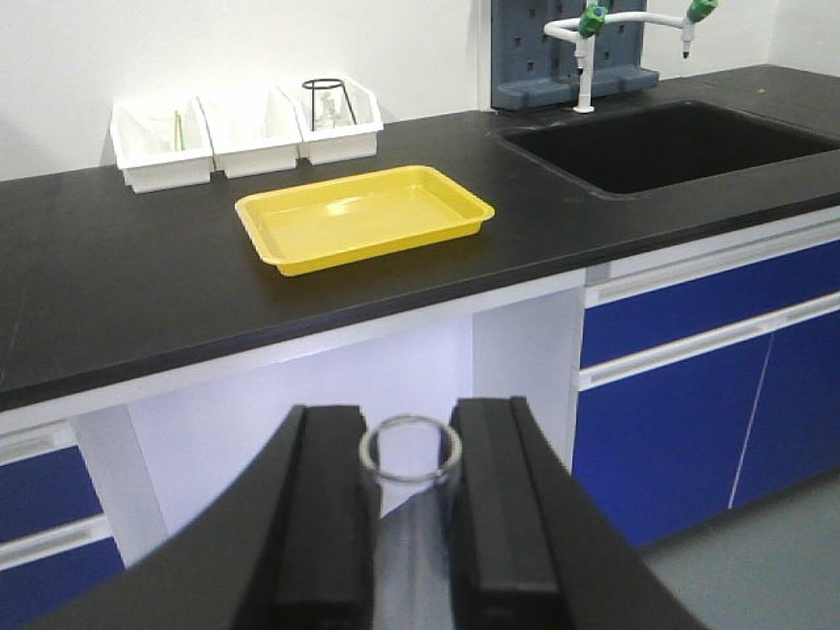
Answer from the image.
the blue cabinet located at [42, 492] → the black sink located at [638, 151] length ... 130.8 cm
